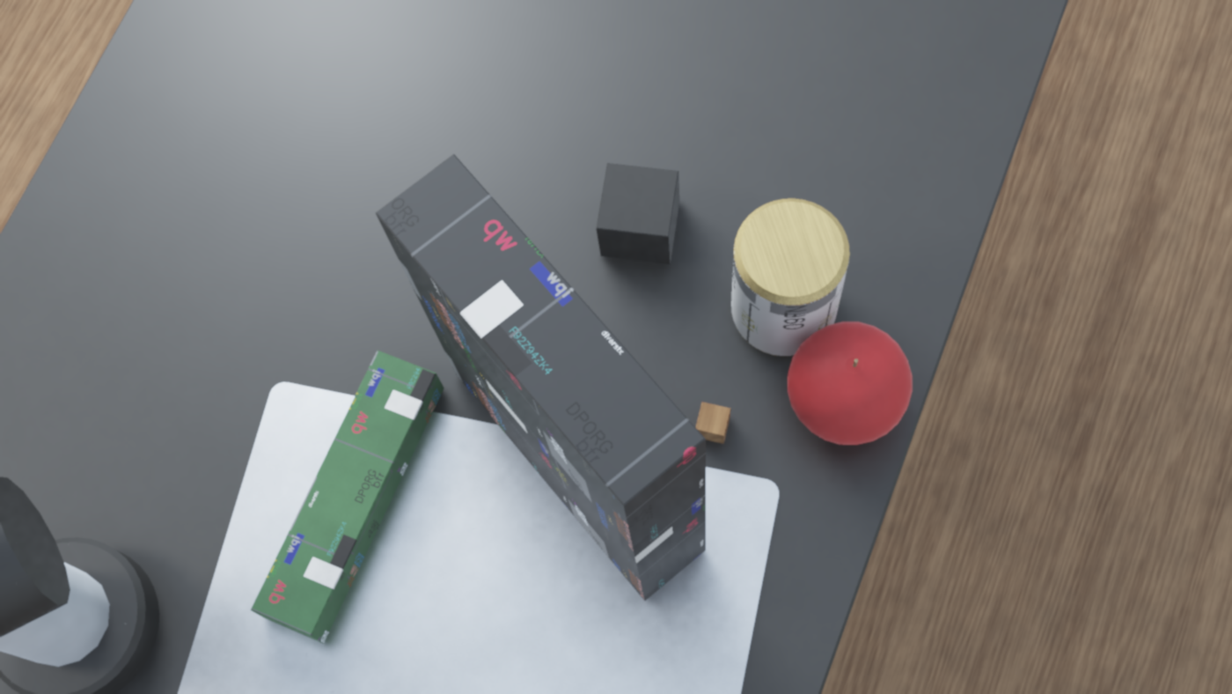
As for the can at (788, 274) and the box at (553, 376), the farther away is the can.
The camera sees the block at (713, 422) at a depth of one hundred three centimetres.
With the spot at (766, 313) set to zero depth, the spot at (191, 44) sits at eighteen centimetres.
